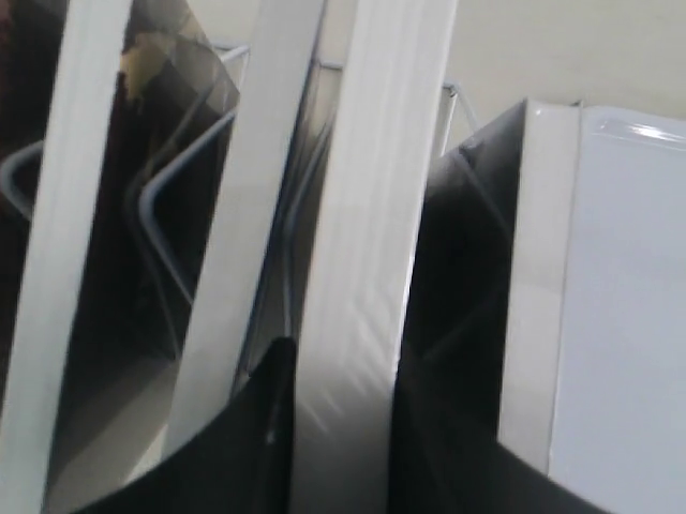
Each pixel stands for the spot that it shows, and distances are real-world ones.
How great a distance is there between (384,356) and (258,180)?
0.047 meters

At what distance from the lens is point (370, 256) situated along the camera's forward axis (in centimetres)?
9.5

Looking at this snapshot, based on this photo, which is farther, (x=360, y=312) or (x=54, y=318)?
(x=54, y=318)

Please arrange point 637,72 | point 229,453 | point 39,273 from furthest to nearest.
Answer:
point 637,72 > point 39,273 > point 229,453

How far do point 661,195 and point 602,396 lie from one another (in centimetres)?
12.1

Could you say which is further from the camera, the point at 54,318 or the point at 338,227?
the point at 54,318

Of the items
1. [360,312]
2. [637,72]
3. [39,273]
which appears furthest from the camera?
[637,72]

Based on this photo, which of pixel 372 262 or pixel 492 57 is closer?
pixel 372 262

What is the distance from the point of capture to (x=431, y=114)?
0.098m

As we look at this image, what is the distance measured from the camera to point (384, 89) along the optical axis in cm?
9.6

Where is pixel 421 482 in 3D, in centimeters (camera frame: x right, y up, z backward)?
(1.0, -3.1, -6.6)

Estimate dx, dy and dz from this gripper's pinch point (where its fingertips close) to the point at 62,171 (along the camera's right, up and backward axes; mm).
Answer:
(-74, 49, -22)

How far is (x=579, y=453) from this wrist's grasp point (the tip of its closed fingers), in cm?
25.4

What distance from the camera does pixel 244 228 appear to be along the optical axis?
0.366ft

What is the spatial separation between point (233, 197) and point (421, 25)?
0.051 m

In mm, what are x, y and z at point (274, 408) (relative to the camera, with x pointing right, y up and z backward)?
(-10, -27, -84)

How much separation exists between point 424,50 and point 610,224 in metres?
0.254

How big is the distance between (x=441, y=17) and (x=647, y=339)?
28.0cm

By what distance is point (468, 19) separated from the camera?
316 millimetres

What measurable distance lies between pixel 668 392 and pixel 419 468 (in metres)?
0.303

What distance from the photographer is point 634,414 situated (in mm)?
308

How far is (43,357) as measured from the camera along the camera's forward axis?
0.144 meters

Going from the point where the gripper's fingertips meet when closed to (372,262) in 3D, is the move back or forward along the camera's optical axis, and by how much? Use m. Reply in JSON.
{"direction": "back", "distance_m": 0.025}

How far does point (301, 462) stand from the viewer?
2.77 inches

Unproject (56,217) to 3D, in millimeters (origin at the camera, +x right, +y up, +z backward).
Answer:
(-76, 5, -143)

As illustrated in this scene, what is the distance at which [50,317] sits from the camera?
144 mm

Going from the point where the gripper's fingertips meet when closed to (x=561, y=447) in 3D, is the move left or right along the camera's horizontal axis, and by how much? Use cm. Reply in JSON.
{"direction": "right", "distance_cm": 12.9}
